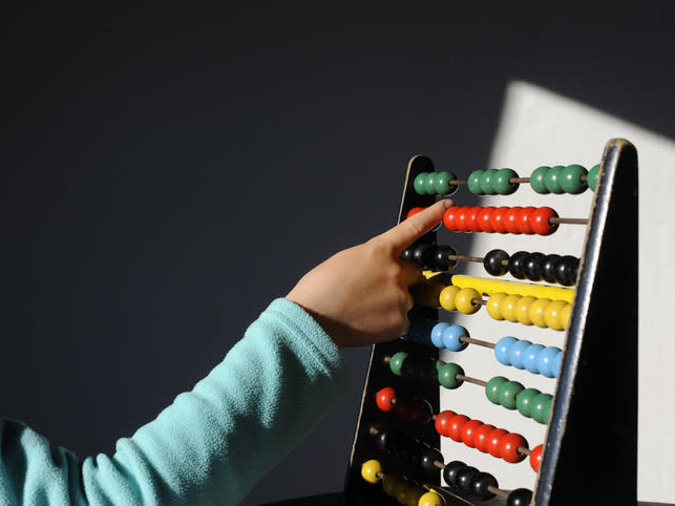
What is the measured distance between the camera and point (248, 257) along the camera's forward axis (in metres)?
1.84

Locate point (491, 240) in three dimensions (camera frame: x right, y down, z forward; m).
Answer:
(0.41, -0.03, 1.92)

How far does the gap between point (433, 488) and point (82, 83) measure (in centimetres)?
123

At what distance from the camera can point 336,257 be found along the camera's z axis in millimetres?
768

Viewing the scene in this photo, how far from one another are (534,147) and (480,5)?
0.40 metres

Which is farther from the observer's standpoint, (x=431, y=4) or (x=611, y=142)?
(x=431, y=4)

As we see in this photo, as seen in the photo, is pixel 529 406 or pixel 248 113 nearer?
pixel 529 406

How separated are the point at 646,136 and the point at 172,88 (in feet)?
3.94

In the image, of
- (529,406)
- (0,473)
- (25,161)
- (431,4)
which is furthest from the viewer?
(431,4)

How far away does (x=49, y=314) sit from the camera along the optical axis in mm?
1653

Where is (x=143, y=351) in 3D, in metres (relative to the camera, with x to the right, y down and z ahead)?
(-0.47, 0.24, 1.75)

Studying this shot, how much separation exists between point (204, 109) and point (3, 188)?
492mm

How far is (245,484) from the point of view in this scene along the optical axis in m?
0.65

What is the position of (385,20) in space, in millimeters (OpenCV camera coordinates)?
(127, -610, 1899)

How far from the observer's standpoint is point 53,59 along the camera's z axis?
63.6 inches

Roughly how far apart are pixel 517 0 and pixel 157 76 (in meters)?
0.94

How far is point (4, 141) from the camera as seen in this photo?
1589 millimetres

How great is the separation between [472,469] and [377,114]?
50.1 inches

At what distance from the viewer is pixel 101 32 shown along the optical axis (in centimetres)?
165

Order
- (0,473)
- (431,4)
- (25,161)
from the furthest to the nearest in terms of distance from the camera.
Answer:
1. (431,4)
2. (25,161)
3. (0,473)

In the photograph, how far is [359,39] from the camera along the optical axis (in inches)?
74.3

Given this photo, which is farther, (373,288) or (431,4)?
(431,4)

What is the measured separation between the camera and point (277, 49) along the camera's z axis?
71.7 inches
